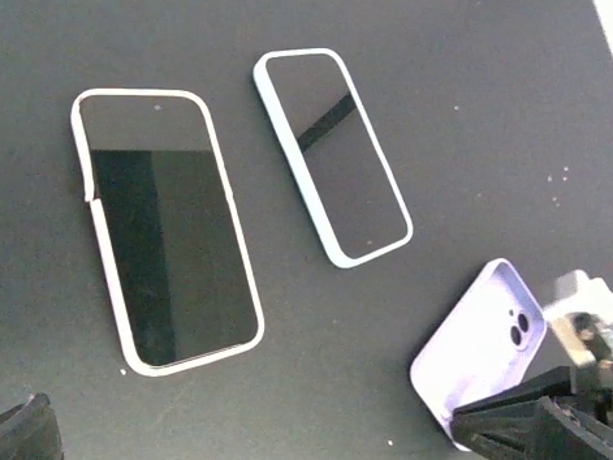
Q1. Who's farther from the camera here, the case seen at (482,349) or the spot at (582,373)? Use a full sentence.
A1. Measured from the camera, the farther of the case seen at (482,349) and the spot at (582,373) is the case seen at (482,349).

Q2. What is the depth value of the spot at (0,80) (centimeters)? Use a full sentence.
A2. The camera sees the spot at (0,80) at a depth of 25 centimeters.

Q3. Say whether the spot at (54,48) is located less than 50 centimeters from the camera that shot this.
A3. Yes.

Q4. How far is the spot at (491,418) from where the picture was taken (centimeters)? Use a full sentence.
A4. The distance between the lens and the spot at (491,418) is 31 centimeters.

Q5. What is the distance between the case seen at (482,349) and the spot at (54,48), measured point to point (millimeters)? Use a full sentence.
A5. Measured point to point, the case seen at (482,349) and the spot at (54,48) are 346 millimeters apart.

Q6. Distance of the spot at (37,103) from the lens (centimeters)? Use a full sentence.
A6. Looking through the camera, the spot at (37,103) is about 26 centimeters away.

